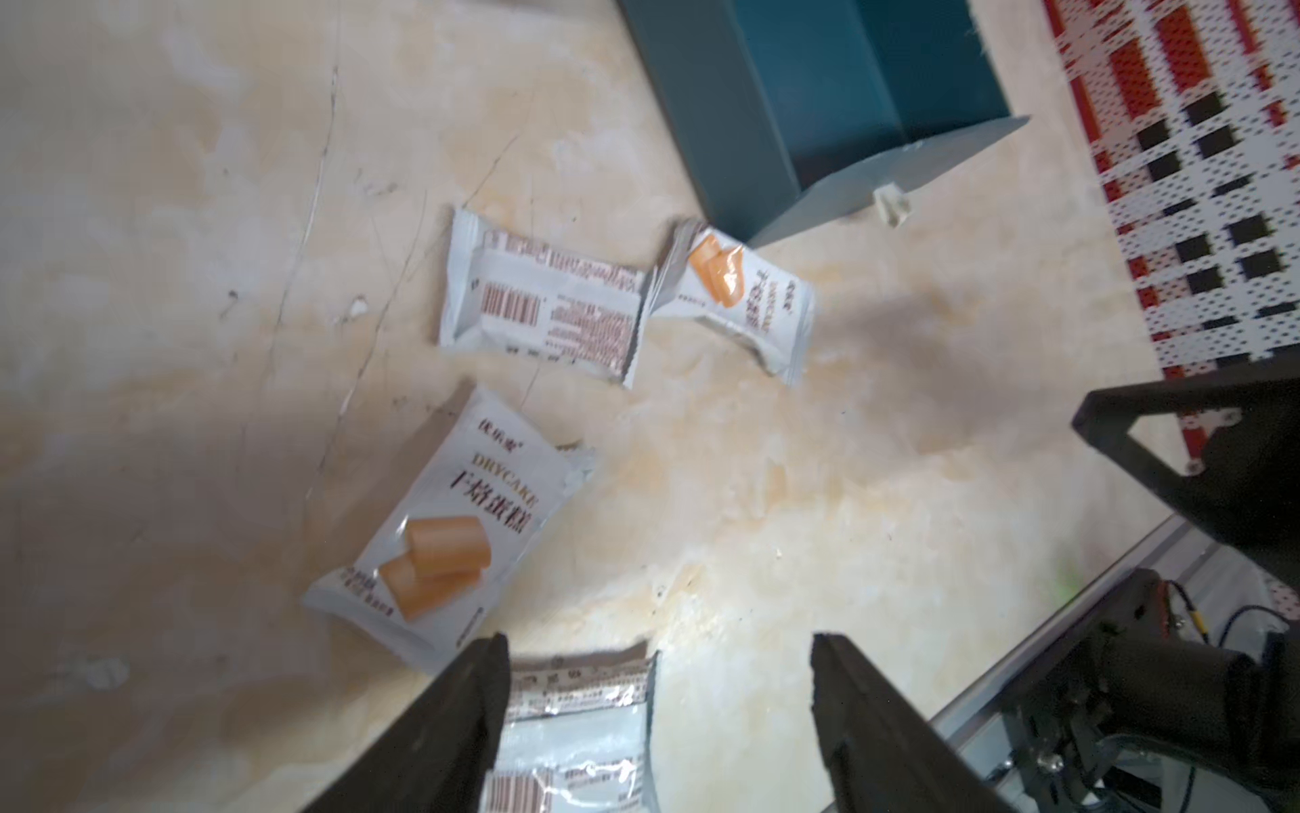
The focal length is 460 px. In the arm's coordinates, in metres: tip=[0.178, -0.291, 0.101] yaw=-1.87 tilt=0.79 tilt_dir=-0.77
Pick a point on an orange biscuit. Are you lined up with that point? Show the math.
Orange biscuit: at (449, 543)
Where the gripper would land if lowered vertically: (556, 590)
Offset right in the image ≈ -0.040 m
Offset up in the image ≈ 0.019 m
Image right, in the arm's axes = (cos(yaw), sin(yaw)) = (cos(-1.87), sin(-1.87)) = (-0.295, -0.956)
Image up, in the arm's axes = (-sin(yaw), cos(yaw)) = (0.956, -0.295)
Move = offset right * image right + offset up * image up = -0.040 * (-0.295, -0.956) + 0.019 * (0.956, -0.295) = (0.030, 0.033) m
Target = tip + move = (0.178, -0.291) + (0.030, 0.033) = (0.208, -0.258) m
Length of the move = sqrt(0.030^2 + 0.033^2) = 0.045 m
Lined up (within 0.02 m)? 0.045 >= 0.02, so no
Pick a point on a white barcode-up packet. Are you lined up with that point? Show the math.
White barcode-up packet: at (535, 300)
Where the gripper would land if lowered vertically: (556, 590)
Offset right in the image ≈ -0.017 m
Offset up in the image ≈ 0.103 m
Image right, in the arm's axes = (cos(yaw), sin(yaw)) = (cos(-1.87), sin(-1.87)) = (-0.295, -0.956)
Image up, in the arm's axes = (-sin(yaw), cos(yaw)) = (0.956, -0.295)
Move = offset right * image right + offset up * image up = -0.017 * (-0.295, -0.956) + 0.103 * (0.956, -0.295) = (0.103, -0.014) m
Target = tip + move = (0.178, -0.291) + (0.103, -0.014) = (0.281, -0.305) m
Length of the move = sqrt(0.103^2 + (-0.014)^2) = 0.104 m
Lined up (within 0.02 m)? 0.104 >= 0.02, so no
